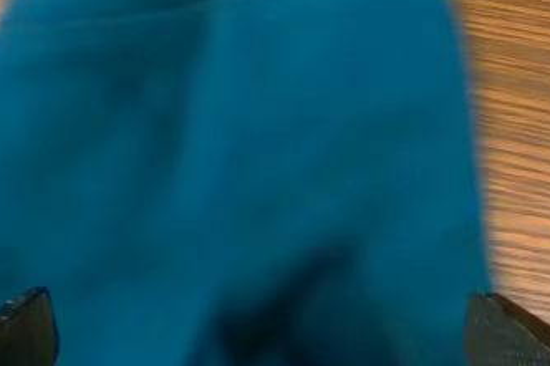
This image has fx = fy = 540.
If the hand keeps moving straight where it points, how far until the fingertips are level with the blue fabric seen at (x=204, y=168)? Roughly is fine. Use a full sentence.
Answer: Only counting the approach direction, the blue fabric seen at (x=204, y=168) is forward of the fingertip plane by 2 in.
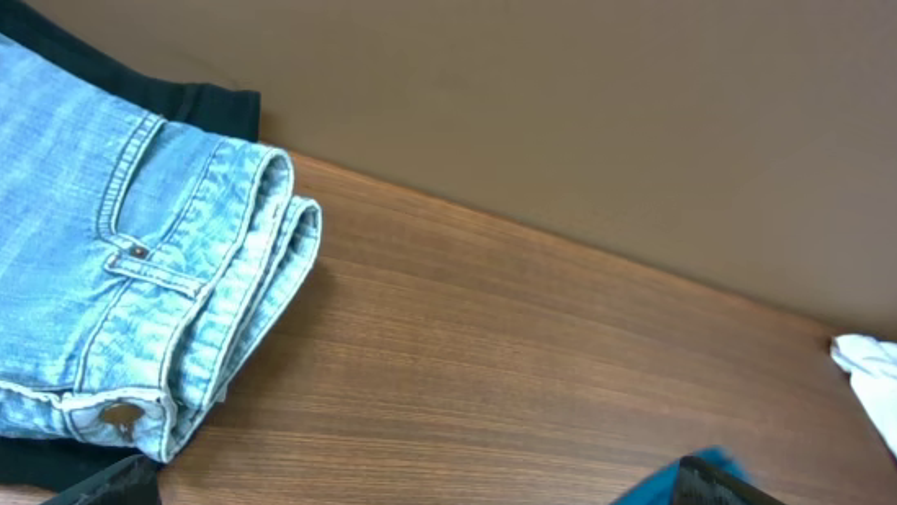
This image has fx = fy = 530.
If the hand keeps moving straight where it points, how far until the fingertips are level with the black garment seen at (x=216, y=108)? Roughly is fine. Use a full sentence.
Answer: Only counting the approach direction, the black garment seen at (x=216, y=108) is forward of the fingertip plane by 12 in.
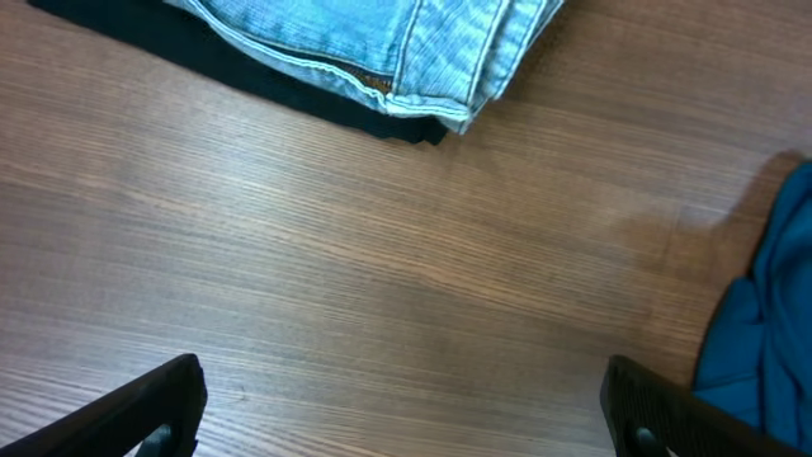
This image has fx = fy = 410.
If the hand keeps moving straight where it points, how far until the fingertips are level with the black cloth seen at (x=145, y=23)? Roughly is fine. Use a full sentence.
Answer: Only counting the approach direction, the black cloth seen at (x=145, y=23) is forward of the fingertip plane by 8 in.
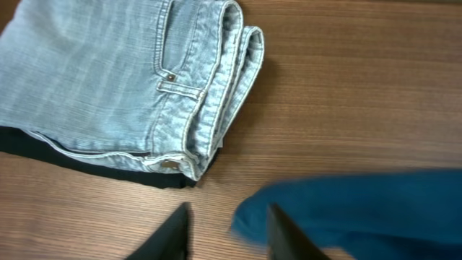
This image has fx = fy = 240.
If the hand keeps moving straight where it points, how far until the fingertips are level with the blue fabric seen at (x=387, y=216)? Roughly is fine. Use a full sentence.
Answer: Only counting the approach direction, the blue fabric seen at (x=387, y=216) is forward of the fingertip plane by 5 in.
